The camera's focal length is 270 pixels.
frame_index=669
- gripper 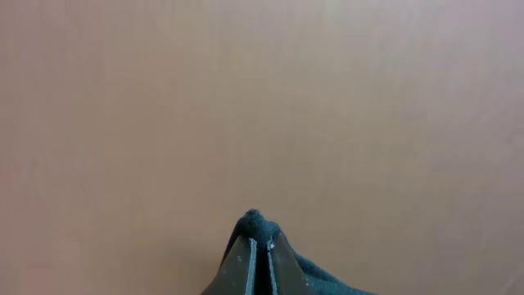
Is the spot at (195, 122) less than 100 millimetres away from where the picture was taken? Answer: No.
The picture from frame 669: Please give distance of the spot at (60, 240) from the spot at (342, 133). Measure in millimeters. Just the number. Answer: 347
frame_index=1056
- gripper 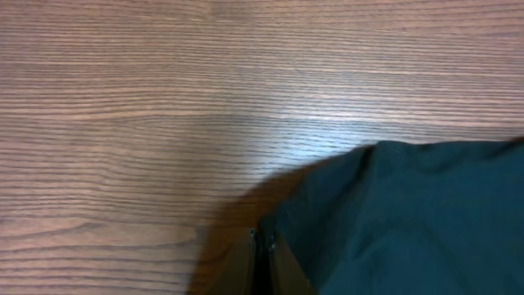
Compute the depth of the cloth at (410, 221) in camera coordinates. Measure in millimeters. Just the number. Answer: 203
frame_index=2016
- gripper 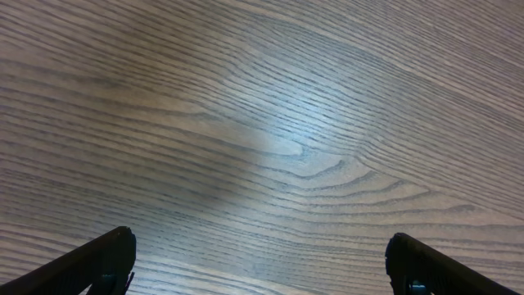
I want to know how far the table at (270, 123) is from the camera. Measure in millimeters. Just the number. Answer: 211
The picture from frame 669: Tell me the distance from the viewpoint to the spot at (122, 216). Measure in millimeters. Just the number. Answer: 297
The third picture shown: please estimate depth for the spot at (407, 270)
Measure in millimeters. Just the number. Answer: 83
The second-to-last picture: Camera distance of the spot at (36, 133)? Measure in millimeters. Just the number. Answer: 210
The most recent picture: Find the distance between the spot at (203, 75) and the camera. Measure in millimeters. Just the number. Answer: 198
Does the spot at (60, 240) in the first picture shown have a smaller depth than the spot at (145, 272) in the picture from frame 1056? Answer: No.
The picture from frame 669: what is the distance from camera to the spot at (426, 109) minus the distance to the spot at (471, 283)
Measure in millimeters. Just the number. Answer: -71
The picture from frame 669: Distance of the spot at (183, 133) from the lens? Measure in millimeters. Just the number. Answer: 256
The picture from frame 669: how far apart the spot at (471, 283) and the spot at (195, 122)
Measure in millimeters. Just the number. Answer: 364
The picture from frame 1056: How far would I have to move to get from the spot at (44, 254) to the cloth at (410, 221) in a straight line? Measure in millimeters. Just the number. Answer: 279
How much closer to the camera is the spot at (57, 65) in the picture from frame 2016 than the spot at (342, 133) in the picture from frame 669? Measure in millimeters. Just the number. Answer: 67
